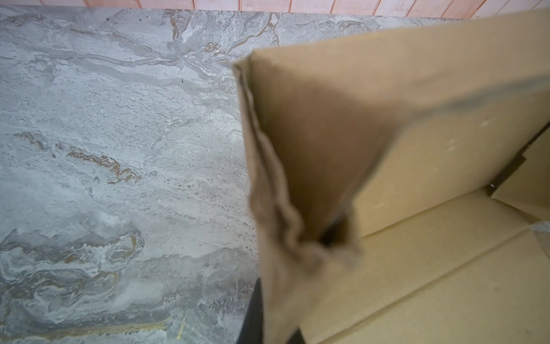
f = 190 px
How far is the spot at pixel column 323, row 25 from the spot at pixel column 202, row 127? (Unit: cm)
24.2
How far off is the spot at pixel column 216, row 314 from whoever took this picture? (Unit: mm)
150
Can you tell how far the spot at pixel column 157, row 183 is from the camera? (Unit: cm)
18.1
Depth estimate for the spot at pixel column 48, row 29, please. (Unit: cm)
22.9
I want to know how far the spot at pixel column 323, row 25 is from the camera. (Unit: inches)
11.5
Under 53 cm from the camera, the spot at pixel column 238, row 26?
yes
